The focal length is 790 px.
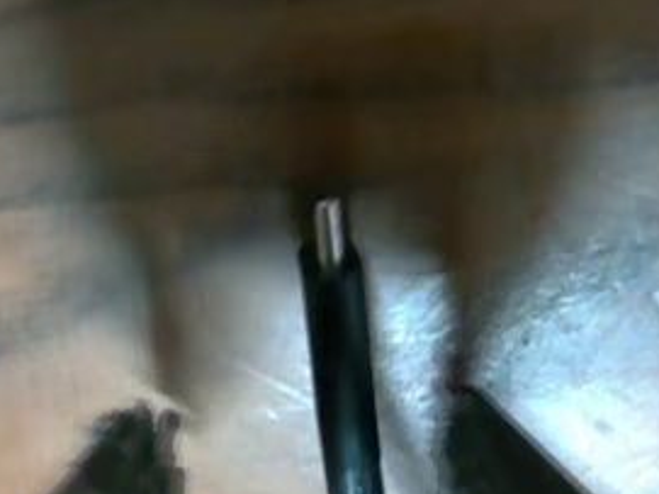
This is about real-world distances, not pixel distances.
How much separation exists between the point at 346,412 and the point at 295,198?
0.025 m

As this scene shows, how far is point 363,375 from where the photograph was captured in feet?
0.304

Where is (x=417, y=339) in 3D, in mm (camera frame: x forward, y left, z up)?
(98, -10, -11)

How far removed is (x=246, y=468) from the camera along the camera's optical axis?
0.113m

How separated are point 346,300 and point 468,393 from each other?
2.3 centimetres

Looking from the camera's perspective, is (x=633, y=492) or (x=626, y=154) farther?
(x=633, y=492)

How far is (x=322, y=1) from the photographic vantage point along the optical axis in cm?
7.5

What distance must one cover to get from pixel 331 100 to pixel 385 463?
0.176 feet

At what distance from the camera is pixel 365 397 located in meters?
0.093

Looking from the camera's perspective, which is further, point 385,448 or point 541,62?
point 385,448

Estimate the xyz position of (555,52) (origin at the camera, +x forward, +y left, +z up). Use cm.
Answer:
(7.7, -2.2, 1.9)

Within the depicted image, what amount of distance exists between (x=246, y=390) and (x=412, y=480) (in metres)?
0.027

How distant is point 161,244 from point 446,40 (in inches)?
1.58

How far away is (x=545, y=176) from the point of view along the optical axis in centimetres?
8.4

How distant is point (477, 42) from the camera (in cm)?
7.7

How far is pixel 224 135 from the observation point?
8.4cm

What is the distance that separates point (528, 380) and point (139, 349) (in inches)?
1.93

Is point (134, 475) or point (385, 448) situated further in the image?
point (385, 448)

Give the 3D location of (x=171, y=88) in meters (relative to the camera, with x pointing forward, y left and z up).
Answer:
(0.081, 0.017, 0.017)

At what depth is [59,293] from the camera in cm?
9.8

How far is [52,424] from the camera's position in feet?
0.364
